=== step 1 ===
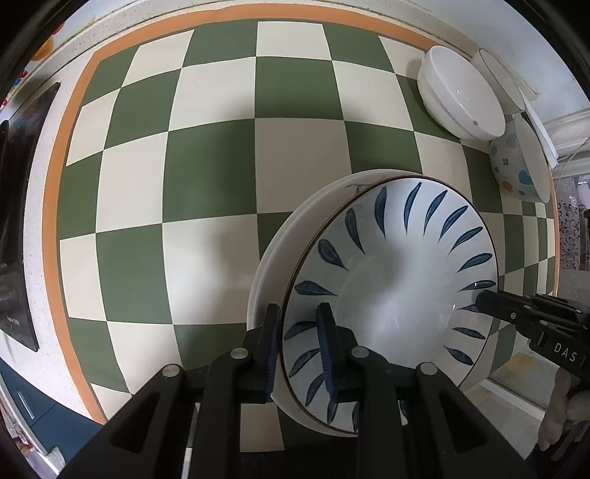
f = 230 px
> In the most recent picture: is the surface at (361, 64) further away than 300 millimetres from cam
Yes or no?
no
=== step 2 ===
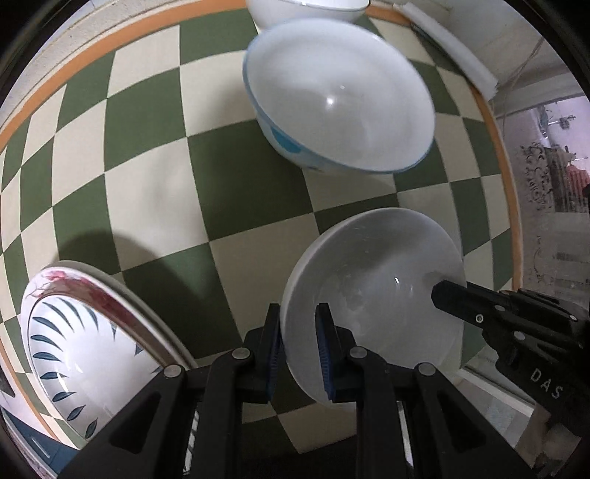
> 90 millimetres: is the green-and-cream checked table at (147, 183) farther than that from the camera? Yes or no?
yes
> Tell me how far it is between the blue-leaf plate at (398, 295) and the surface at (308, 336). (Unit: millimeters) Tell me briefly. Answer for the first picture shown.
Close to 78 millimetres.
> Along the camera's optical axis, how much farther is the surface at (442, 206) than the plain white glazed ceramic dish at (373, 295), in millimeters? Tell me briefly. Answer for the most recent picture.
About 42 millimetres further away.
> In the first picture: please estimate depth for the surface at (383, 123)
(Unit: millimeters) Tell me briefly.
Roughly 174 millimetres from the viewpoint.
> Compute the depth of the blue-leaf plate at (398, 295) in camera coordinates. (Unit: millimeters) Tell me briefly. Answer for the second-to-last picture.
Roughly 158 millimetres.
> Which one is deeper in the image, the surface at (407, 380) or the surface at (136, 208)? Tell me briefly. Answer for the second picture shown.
The surface at (136, 208), by depth.
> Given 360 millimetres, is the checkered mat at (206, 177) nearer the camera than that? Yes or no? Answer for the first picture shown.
yes
